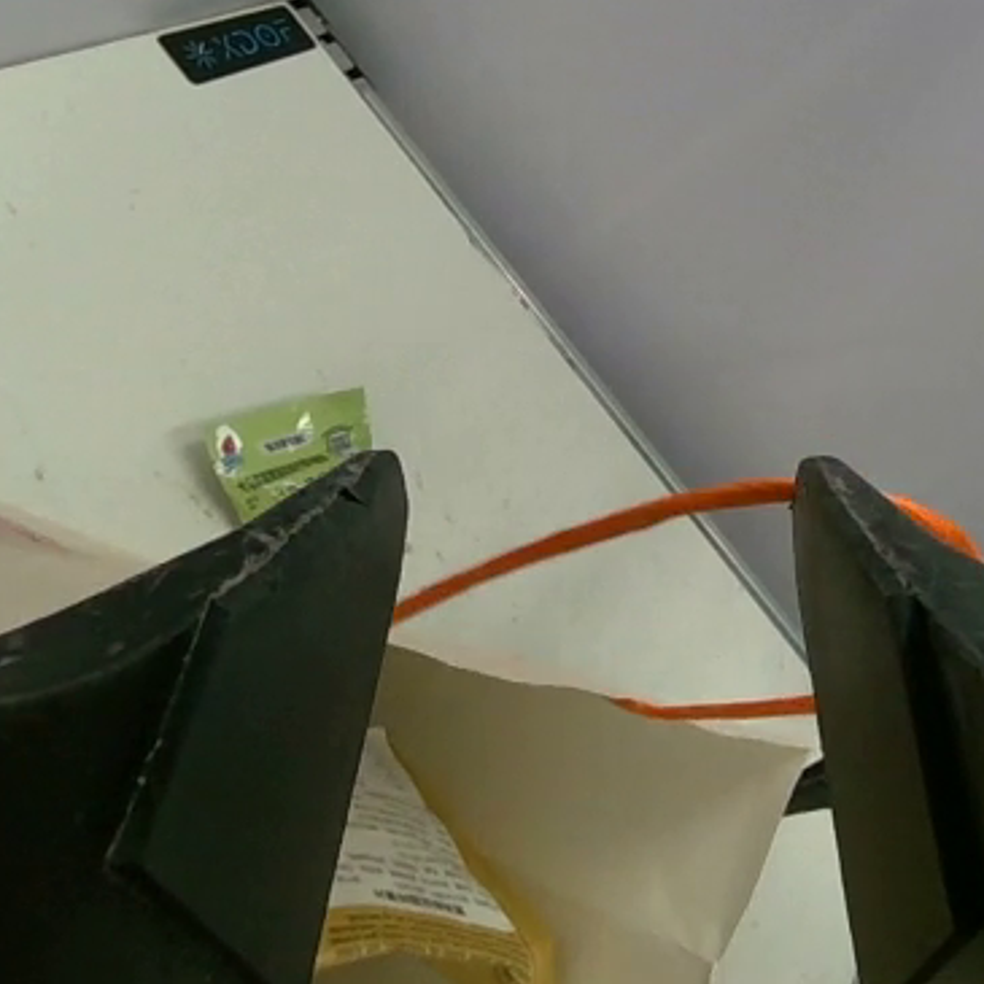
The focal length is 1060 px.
Advance the TCP 90 millimeters along its approach direction: would it remain short of the packet @ (x=279, y=448)? Reply YES or NO.
YES

teleop check: sideways distance from claw to the packet @ (x=279, y=448)?
Roughly 167 millimeters left for the packet @ (x=279, y=448).

